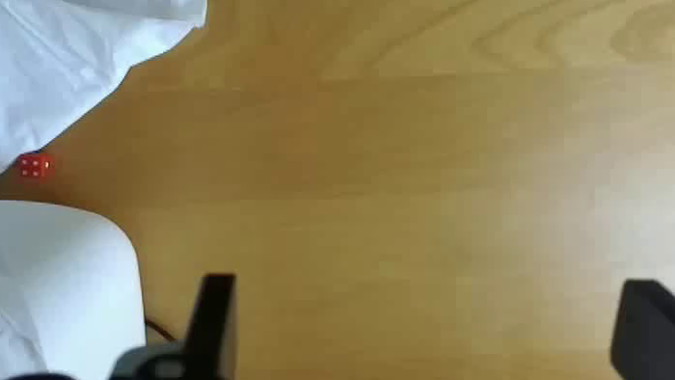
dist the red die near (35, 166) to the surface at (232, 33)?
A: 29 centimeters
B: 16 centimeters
B

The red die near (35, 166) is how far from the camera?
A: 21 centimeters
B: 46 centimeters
B

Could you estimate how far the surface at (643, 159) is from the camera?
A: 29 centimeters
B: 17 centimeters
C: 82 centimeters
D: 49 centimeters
D

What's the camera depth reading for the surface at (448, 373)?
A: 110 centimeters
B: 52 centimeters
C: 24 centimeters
B

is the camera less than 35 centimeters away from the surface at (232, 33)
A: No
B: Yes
A

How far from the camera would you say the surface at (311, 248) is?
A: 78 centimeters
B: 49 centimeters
B

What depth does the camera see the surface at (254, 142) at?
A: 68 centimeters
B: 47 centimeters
B

